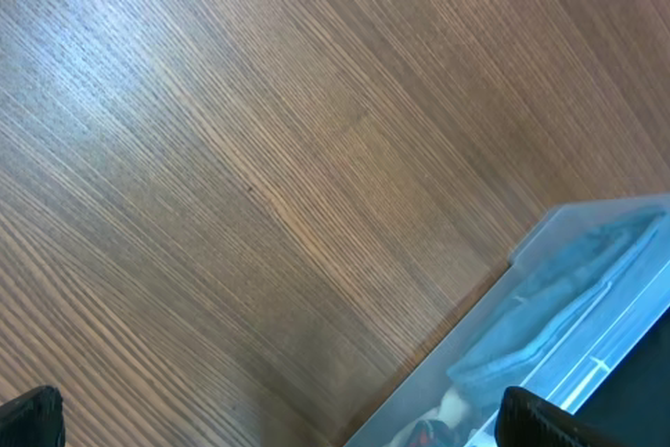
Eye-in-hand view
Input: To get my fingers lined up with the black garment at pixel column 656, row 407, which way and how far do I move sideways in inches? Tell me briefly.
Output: Maybe 8.6 inches to the right.
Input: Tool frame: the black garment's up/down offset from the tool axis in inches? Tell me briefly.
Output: 4.9 inches down.
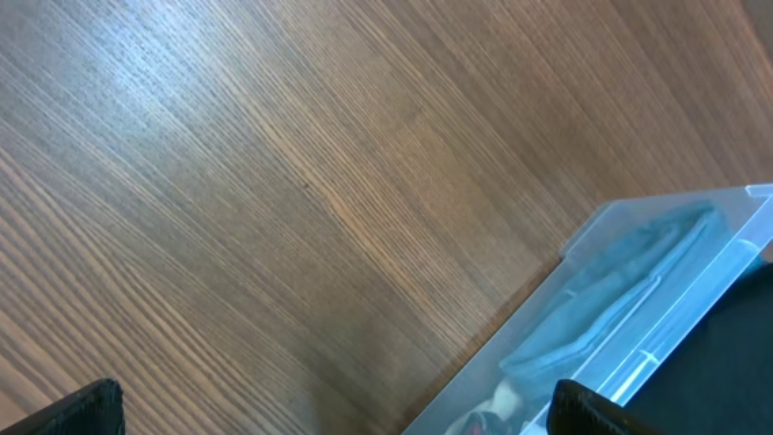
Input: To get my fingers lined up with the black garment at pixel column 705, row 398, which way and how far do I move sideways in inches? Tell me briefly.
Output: Maybe 8.6 inches to the right.
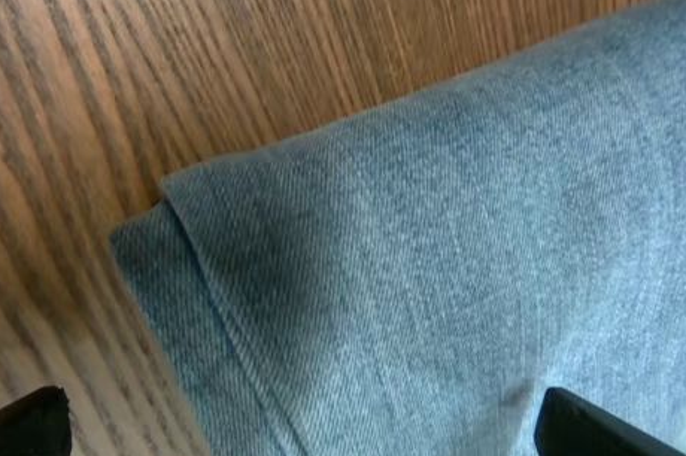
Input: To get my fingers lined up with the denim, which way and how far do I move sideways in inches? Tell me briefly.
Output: Maybe 0.7 inches to the right.
